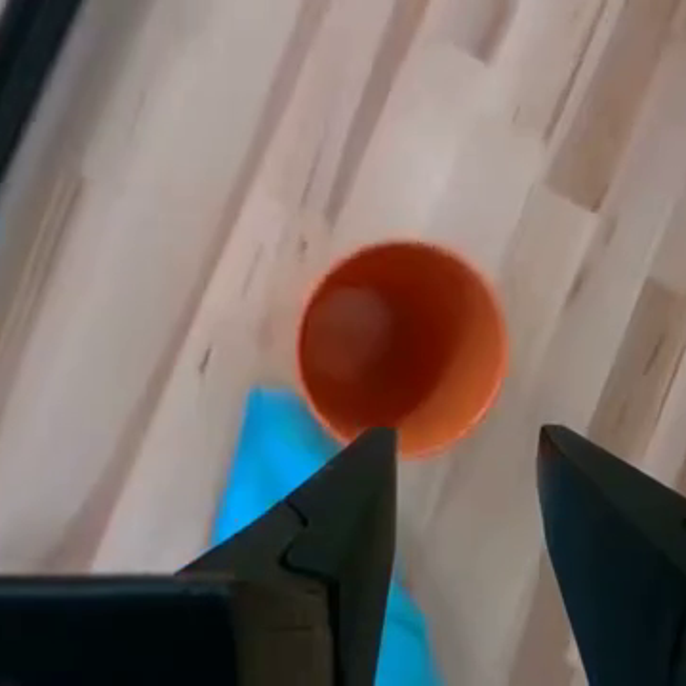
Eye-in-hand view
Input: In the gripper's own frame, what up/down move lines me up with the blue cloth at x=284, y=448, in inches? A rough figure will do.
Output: down 4
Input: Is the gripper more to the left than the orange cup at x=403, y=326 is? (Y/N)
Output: N
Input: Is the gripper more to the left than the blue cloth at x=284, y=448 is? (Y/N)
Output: N
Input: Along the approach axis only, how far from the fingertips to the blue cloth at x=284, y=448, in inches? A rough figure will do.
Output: 7
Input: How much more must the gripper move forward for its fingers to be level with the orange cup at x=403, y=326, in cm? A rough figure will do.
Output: 20
